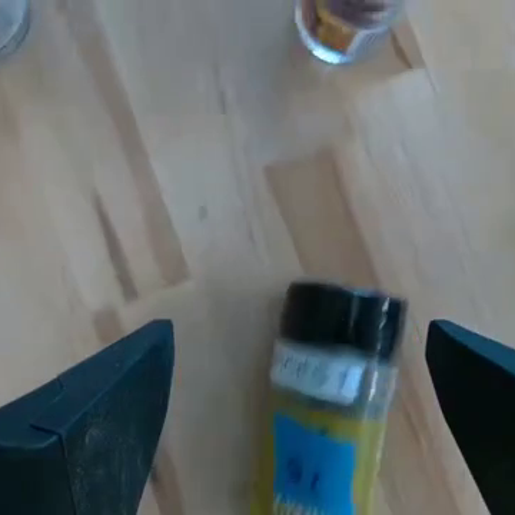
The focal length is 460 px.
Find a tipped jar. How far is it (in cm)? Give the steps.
Pixel: (329, 389)
Edge pixels: (269, 396), (386, 413)
Size in pixels = sqrt((386 - 269)**2 + (413 - 396)**2) = 118 px
True size ~ 4.0 cm
Depth = focal length * true size / size in pixels = 460 * 4.0 / 118 = 15.6 cm
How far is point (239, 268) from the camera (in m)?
0.191
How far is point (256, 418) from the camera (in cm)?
18.7
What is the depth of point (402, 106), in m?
0.206
